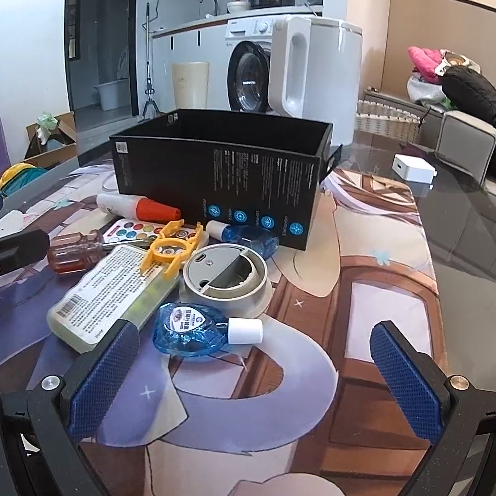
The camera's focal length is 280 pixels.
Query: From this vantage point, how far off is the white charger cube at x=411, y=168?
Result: approx. 13.4 inches
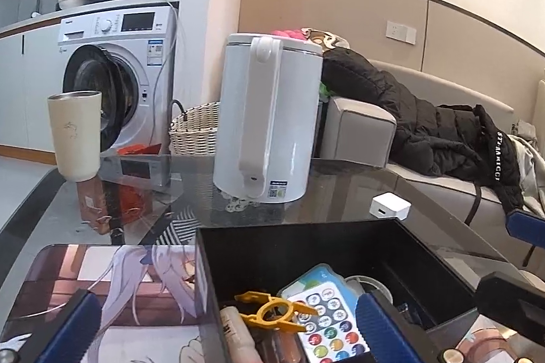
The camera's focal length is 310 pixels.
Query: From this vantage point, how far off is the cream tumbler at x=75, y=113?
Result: approx. 14.6 inches
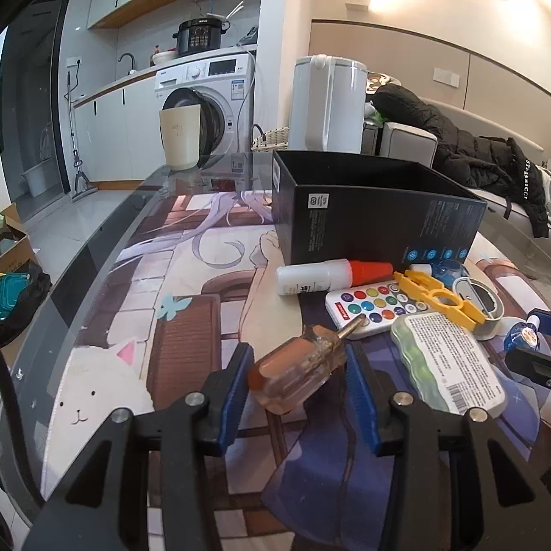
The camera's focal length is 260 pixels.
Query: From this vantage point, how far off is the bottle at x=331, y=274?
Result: approx. 6.8 inches
